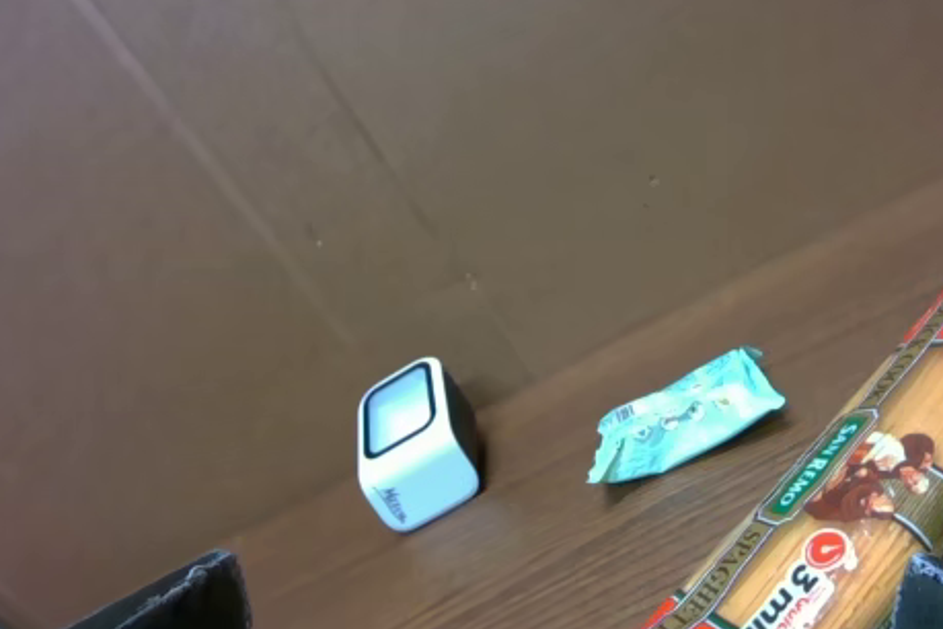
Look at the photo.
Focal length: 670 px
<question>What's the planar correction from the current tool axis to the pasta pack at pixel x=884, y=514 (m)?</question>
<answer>right by 0.129 metres, then down by 0.106 metres</answer>
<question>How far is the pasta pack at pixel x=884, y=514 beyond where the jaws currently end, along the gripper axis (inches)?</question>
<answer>5.9 inches</answer>
